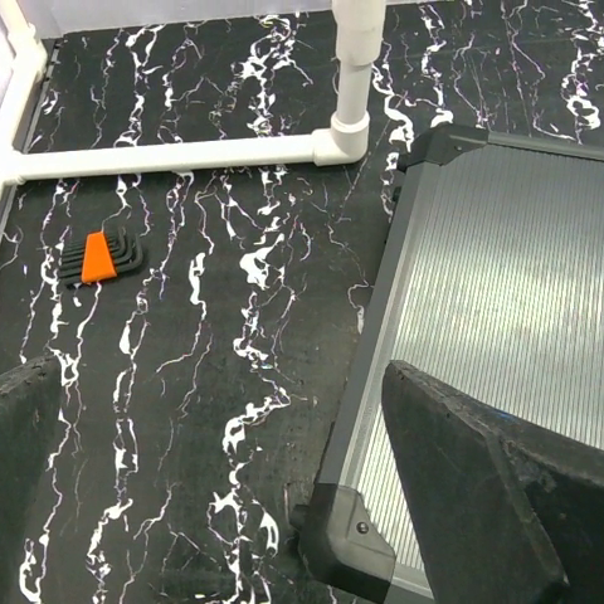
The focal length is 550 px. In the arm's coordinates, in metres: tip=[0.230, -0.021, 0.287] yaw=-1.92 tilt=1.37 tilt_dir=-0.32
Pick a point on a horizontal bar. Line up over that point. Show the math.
Horizontal bar: pixel (170, 157)
Where the gripper would land: (275, 511)
Error right in the picture ≈ -0.089 m
Error up in the picture ≈ 0.323 m
Picture right, in the arm's axes = (cos(yaw), sin(yaw)) = (cos(-1.92), sin(-1.92)) = (-0.342, -0.940)
Picture up, in the arm's axes = (-sin(yaw), cos(yaw)) = (0.940, -0.342)
Move = error right × picture right + error up × picture up = -0.089 × (-0.342, -0.940) + 0.323 × (0.940, -0.342) = (0.334, -0.027) m
Goal = tip + move = (0.230, -0.021) + (0.334, -0.027) = (0.564, -0.048) m
Distance to move = √(0.334² + (-0.027)²) = 0.335 m
Lined up already (within 0.02 m)? 0.335 ≥ 0.02, so no
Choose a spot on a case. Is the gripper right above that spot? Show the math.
Case: pixel (573, 290)
Where the gripper would land: (275, 511)
Error right in the picture ≈ 0.192 m
Error up in the picture ≈ 0.110 m
Picture right, in the arm's axes = (cos(yaw), sin(yaw)) = (cos(-1.92), sin(-1.92)) = (-0.342, -0.940)
Picture up, in the arm's axes = (-sin(yaw), cos(yaw)) = (0.940, -0.342)
Move = error right × picture right + error up × picture up = 0.192 × (-0.342, -0.940) + 0.110 × (0.940, -0.342) = (0.038, -0.218) m
Goal = tip + move = (0.230, -0.021) + (0.038, -0.218) = (0.268, -0.239) m
Distance to move = √(0.038² + (-0.218)²) = 0.221 m
Lined up (within 0.02 m)? 0.221 ≥ 0.02, so no
